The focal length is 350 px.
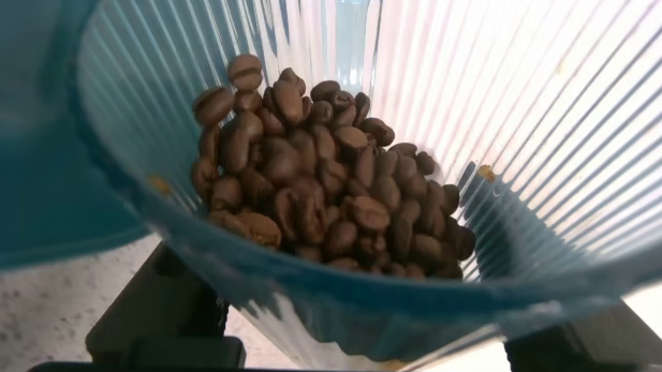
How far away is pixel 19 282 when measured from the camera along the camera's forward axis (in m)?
0.149

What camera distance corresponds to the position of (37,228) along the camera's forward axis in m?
0.095

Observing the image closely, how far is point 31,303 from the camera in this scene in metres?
0.154

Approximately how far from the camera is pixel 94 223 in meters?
0.103

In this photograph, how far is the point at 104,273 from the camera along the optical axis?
185 millimetres

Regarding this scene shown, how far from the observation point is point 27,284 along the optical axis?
15.2 cm

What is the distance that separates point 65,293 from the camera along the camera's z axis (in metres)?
0.167

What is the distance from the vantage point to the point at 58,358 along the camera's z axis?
0.544 feet

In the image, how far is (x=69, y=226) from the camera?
98 millimetres
